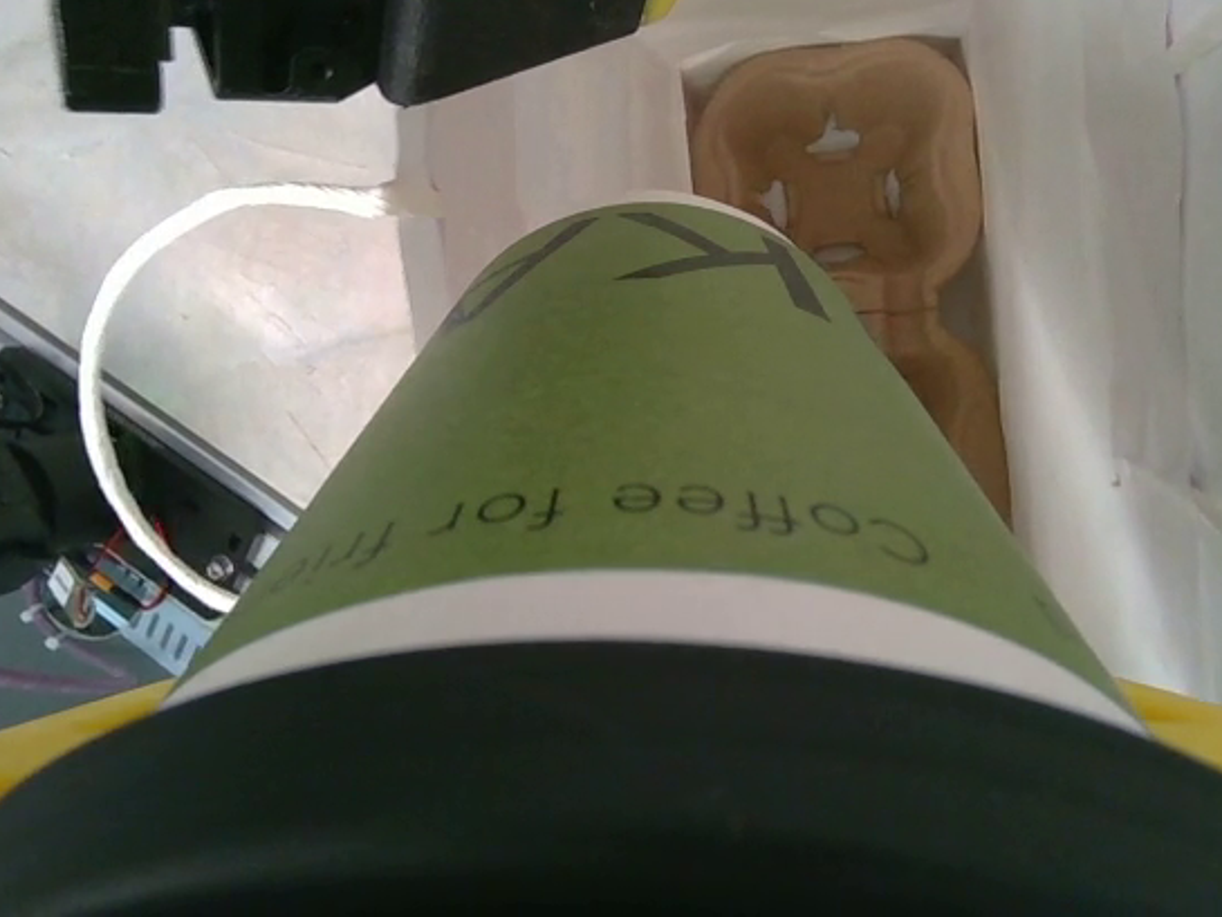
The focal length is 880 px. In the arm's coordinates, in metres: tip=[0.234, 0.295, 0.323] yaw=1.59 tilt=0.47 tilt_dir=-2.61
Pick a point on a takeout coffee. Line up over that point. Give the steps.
Takeout coffee: pixel (649, 449)
Going straight down, the gripper lands at: (794, 422)
Gap right in the picture ≈ 0.007 m, ignoring height (the point only appears left of the landing spot because of the viewpoint)
Gap up in the picture ≈ 0.031 m, ignoring height (the point only appears below the landing spot because of the viewpoint)
Picture right, in the arm's axes = (cos(yaw), sin(yaw)) = (cos(1.59), sin(1.59)) = (-0.019, 1.000)
Picture up, in the arm's axes = (-sin(yaw), cos(yaw)) = (-1.000, -0.019)
Move = gap right × picture right + gap up × picture up = 0.007 × (-0.019, 1.000) + 0.031 × (-1.000, -0.019) = (-0.031, 0.006) m
Goal = tip + move = (0.234, 0.295) + (-0.031, 0.006) = (0.203, 0.301) m
Distance to move = √((-0.031)² + 0.006²) = 0.032 m
Lined up before moving (within 0.02 m)? 0.032 ≥ 0.02, so no
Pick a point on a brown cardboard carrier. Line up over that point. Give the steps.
Brown cardboard carrier: pixel (839, 202)
Going straight down, the gripper lands at: (794, 422)
Gap right in the picture ≈ 0.020 m
Gap up in the picture ≈ 0.095 m
Picture right, in the arm's axes = (cos(yaw), sin(yaw)) = (cos(1.59), sin(1.59)) = (-0.019, 1.000)
Picture up, in the arm's axes = (-sin(yaw), cos(yaw)) = (-1.000, -0.019)
Move = gap right × picture right + gap up × picture up = 0.020 × (-0.019, 1.000) + 0.095 × (-1.000, -0.019) = (-0.095, 0.018) m
Goal = tip + move = (0.234, 0.295) + (-0.095, 0.018) = (0.139, 0.313) m
Distance to move = √((-0.095)² + 0.018²) = 0.097 m
Lined up before moving (within 0.02 m)? 0.097 ≥ 0.02, so no
